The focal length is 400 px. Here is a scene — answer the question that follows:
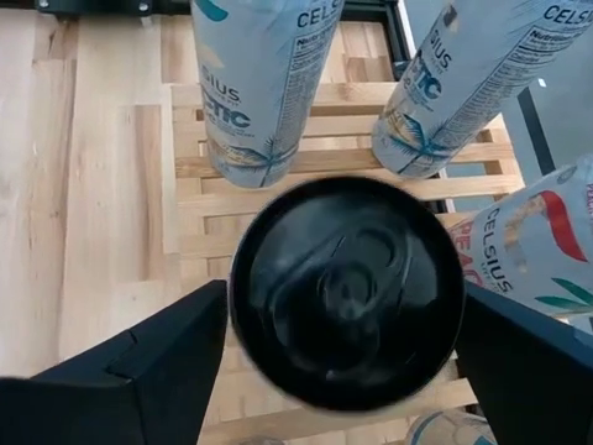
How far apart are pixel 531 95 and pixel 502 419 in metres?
1.843

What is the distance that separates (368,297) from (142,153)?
0.398 metres

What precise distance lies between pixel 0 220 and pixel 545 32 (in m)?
0.460

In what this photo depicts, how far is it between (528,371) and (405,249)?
1.42 inches

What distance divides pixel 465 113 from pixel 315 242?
15.2 centimetres

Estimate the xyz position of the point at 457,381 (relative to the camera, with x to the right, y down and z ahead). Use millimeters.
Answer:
(100, 99, 247)

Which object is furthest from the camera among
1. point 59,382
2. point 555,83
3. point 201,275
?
point 555,83

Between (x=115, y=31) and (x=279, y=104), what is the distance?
16.12 inches

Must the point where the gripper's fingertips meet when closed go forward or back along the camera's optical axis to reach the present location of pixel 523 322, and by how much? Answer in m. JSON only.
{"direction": "back", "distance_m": 0.033}

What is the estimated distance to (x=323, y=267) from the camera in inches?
3.80

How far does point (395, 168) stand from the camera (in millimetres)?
271

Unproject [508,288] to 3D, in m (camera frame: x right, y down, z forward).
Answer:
(0.084, 0.026, 0.157)

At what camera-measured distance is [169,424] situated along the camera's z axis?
7.2cm

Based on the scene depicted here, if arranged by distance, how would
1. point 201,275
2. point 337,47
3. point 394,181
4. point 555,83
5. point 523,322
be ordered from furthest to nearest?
point 555,83
point 337,47
point 394,181
point 201,275
point 523,322

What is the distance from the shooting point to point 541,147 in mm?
1513

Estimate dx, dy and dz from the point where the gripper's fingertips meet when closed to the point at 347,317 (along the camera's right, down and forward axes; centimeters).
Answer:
(0.0, 0.4, -1.3)

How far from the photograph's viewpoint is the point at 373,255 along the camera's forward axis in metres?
0.097

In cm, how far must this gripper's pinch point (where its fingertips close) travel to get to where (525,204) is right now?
8.7

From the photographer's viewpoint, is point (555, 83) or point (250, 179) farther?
point (555, 83)

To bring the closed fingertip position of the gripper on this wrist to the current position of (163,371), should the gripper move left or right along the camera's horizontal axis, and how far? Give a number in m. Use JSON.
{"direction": "left", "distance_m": 0.035}

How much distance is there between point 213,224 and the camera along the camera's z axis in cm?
25.5

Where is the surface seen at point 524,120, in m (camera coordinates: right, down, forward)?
(0.889, -0.397, 1.541)

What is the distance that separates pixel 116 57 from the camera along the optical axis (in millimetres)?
468

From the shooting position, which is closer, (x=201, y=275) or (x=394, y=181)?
(x=201, y=275)

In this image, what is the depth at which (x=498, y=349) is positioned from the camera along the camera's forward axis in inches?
3.19

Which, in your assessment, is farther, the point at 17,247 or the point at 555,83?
the point at 555,83

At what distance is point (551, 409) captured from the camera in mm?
67
